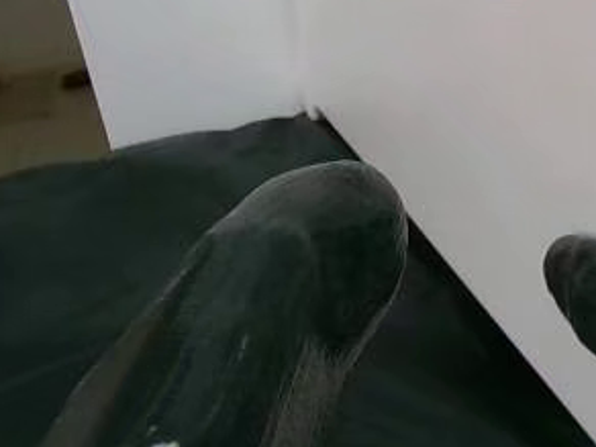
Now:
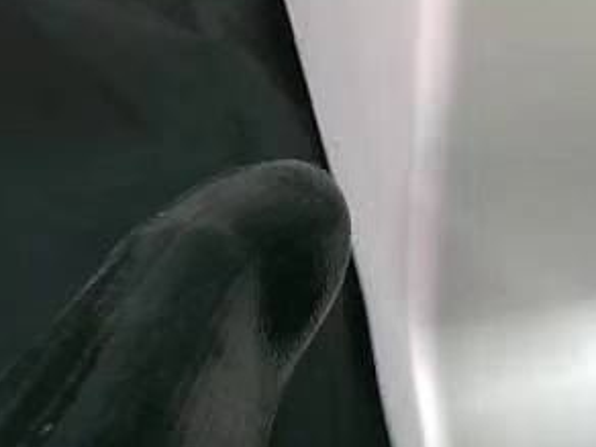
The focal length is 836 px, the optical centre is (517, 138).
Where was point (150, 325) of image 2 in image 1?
on the gripper
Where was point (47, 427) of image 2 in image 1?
on the gripper
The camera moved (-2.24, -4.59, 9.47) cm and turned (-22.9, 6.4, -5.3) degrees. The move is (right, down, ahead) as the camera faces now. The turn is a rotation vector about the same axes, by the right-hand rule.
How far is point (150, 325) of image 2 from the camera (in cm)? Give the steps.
Match in image 1: it moves with the camera, so can't triangulate
Depth ≈ 6.4 cm
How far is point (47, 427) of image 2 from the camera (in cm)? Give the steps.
Match in image 1: it moves with the camera, so can't triangulate
Depth ≈ 5.7 cm
